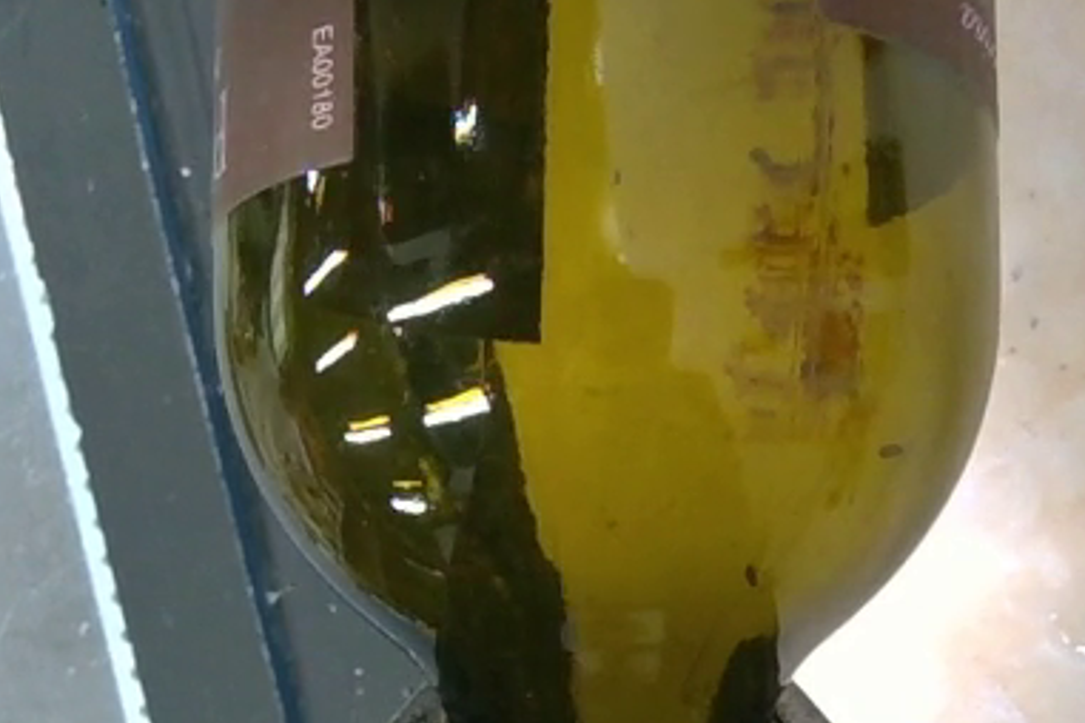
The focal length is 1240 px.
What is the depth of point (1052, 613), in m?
0.23
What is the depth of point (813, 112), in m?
0.09
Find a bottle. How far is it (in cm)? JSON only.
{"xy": [607, 95], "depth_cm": 8.9}
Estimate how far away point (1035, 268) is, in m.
0.22
